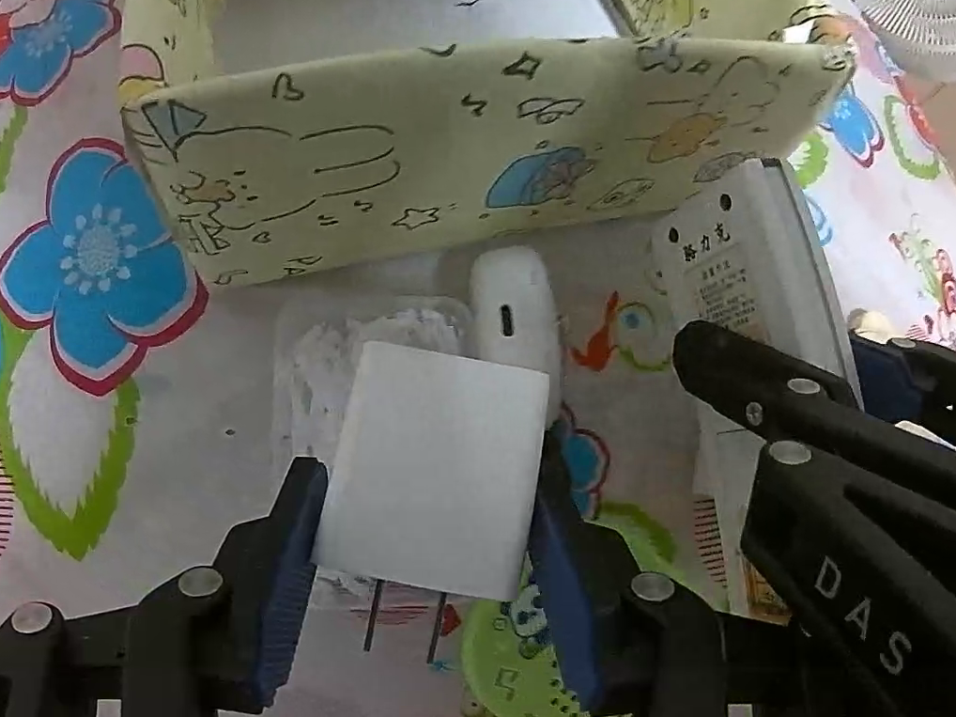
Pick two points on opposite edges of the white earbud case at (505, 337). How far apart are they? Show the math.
Physical size ~ 2.3 cm
Edges: (474, 340), (559, 334)
Size in the image = sqrt((559 - 474)**2 + (340 - 334)**2) = 85 px
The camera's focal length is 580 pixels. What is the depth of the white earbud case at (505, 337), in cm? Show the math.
Distance = focal length * physical size / size in the image = 580 * 2.3 / 85 = 15.7 cm
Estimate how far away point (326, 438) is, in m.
0.162
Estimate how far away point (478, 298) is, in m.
0.152
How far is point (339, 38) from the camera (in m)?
0.207
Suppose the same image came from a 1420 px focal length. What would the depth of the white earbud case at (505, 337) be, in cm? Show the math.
Distance = focal length * physical size / size in the image = 1420 * 2.3 / 85 = 38.4 cm
